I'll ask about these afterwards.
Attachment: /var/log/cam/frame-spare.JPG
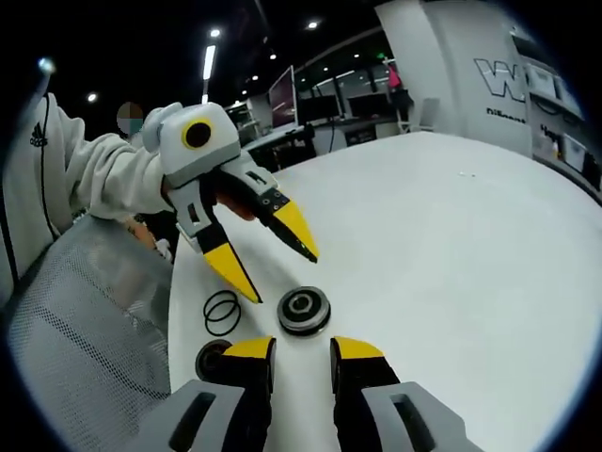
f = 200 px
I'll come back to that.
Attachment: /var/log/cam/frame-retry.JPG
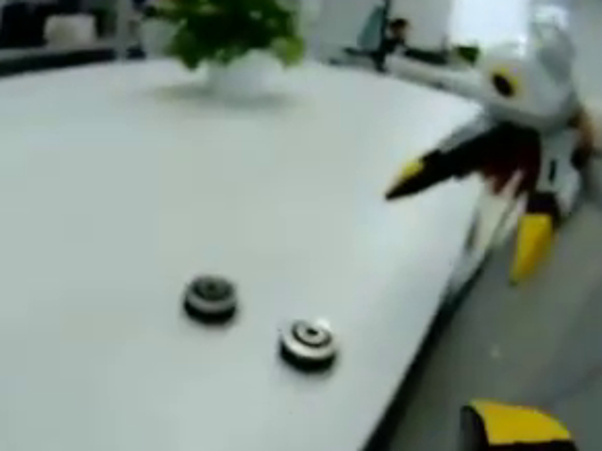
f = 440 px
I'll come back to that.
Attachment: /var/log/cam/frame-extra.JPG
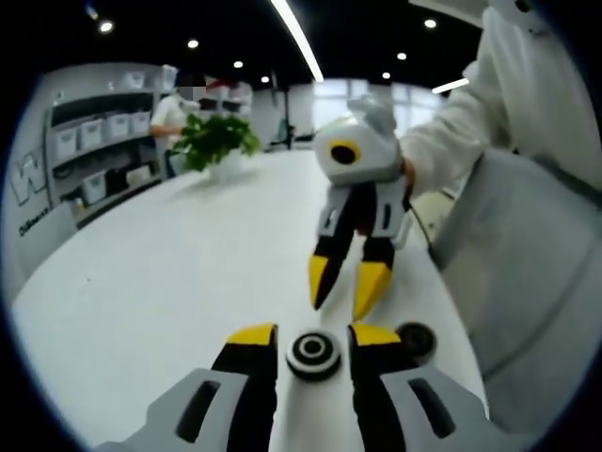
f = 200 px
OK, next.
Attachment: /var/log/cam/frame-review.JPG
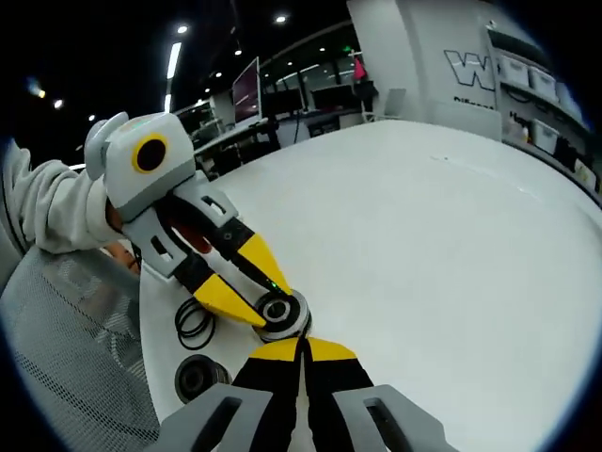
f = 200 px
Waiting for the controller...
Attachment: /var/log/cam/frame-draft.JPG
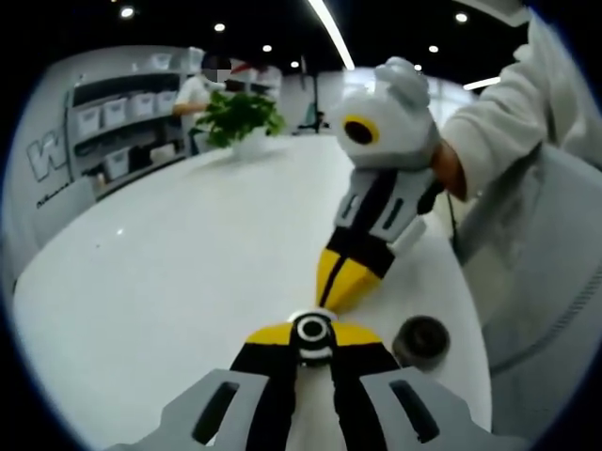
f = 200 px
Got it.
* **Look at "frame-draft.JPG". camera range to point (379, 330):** 5.4 inches.
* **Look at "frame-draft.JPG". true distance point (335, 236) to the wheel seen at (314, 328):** 3.1 inches.
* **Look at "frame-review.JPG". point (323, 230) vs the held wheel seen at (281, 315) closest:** The held wheel seen at (281, 315).
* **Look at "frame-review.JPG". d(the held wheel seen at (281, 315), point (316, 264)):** 2.7 inches.
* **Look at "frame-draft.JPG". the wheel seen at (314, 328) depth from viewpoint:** 4.8 inches.
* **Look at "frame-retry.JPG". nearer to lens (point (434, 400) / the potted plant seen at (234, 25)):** Point (434, 400).
